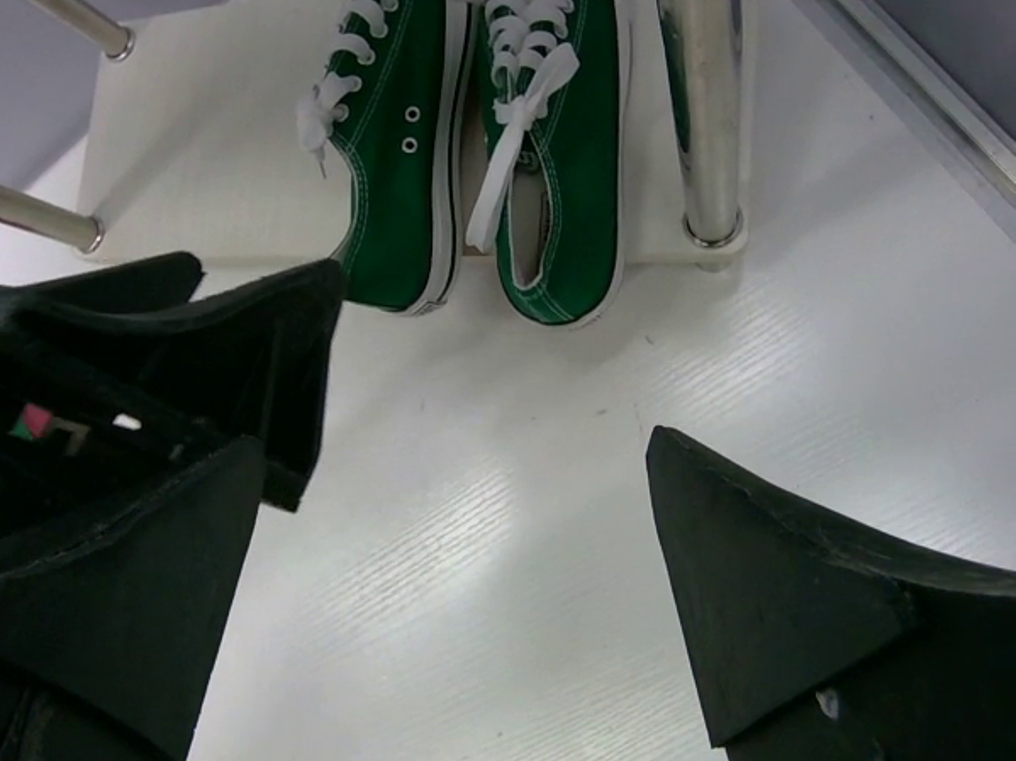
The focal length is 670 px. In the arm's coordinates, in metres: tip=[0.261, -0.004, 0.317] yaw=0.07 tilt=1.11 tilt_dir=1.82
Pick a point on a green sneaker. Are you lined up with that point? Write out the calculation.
Green sneaker: pixel (389, 97)
Where the gripper would land if it went straight down: (640, 478)
Error right in the image ~ -0.096 m
Error up in the image ~ 0.197 m
Image right, in the arm's axes = (cos(yaw), sin(yaw)) = (cos(0.07), sin(0.07)) = (0.998, 0.070)
Image up, in the arm's axes = (-sin(yaw), cos(yaw)) = (-0.070, 0.998)
Move = error right * image right + error up * image up = -0.096 * (0.998, 0.070) + 0.197 * (-0.070, 0.998) = (-0.110, 0.190) m
New position = tip + move = (0.261, -0.004) + (-0.110, 0.190) = (0.151, 0.186) m
Distance to move = sqrt((-0.110)**2 + 0.190**2) = 0.220 m
Lined up (within 0.02 m)? 0.220 >= 0.02, so no
